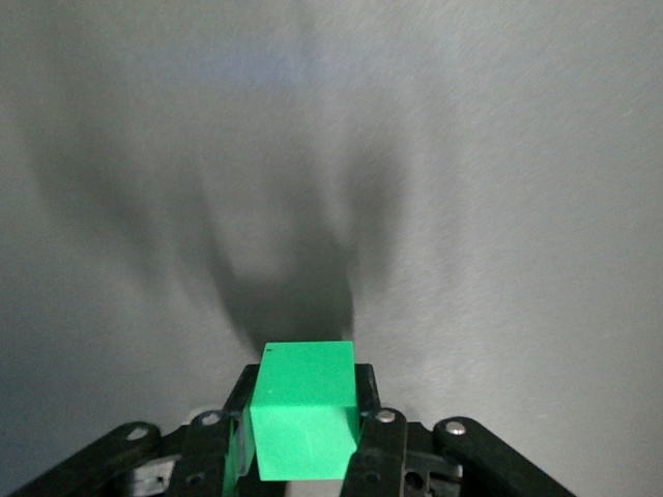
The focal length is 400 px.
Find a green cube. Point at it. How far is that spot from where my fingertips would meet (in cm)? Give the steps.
Where the fingertips would meet: pixel (309, 404), depth: about 16.4 cm
Green cube: pixel (305, 414), depth: about 12.6 cm
Ahead = object depth - fingertip depth = 12.6 - 16.4 = -3.8 cm
Right of the fingertips: about 0.1 cm
Down from the fingertips: about -1.1 cm
Total distance = sqrt(ahead^2 + right^2 + down^2) = sqrt((-3.8)^2 + 0.1^2 + (-1.1)^2) = 4.0 cm
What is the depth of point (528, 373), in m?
0.180
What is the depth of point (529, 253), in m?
0.161
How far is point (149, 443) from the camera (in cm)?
10.8
